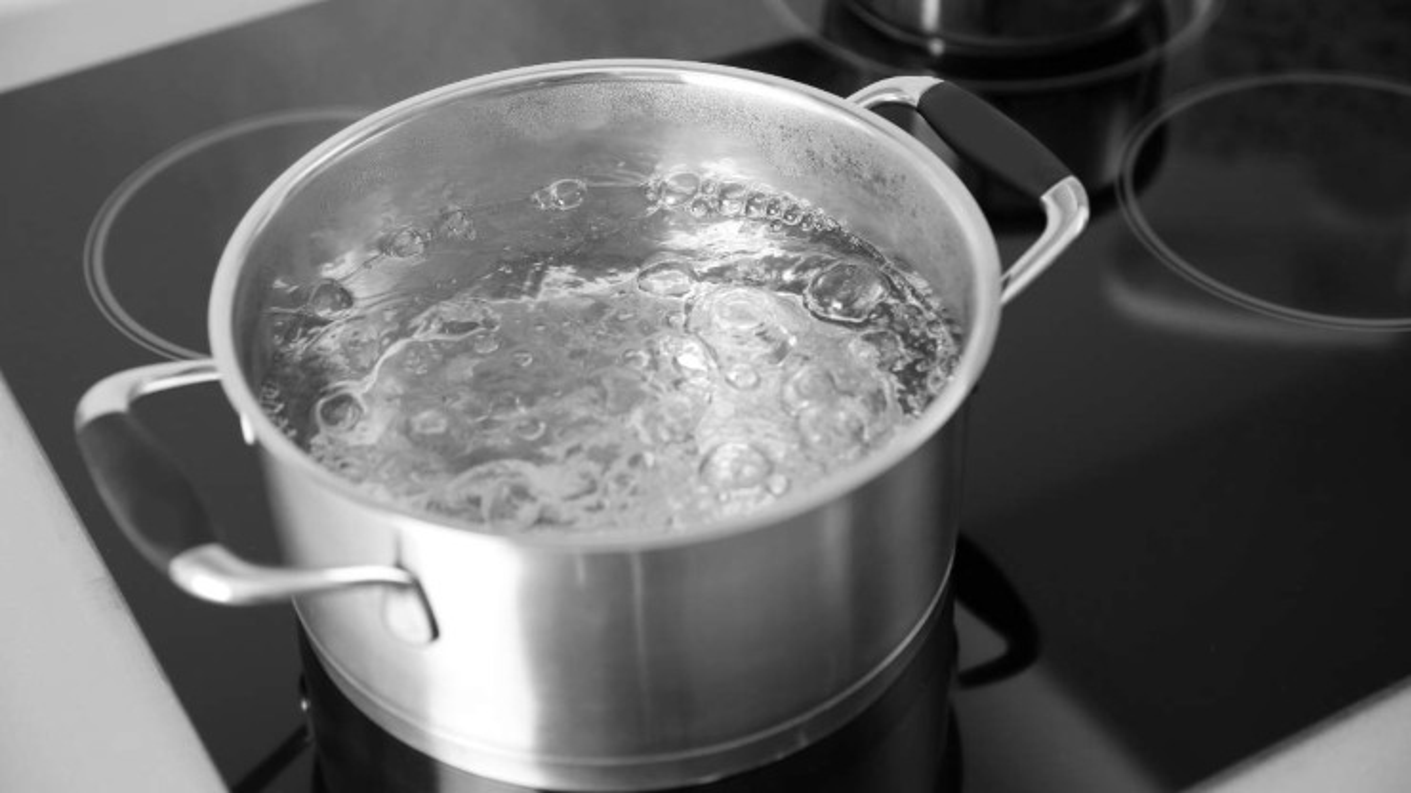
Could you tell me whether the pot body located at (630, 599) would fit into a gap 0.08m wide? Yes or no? No
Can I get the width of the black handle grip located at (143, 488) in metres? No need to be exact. I'd estimate 0.02m.
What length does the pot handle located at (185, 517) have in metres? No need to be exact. Probably 0.11m.
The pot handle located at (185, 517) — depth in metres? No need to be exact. About 0.73m.
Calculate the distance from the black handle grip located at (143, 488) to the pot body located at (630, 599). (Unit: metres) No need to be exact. Roughly 0.14m in a straight line.
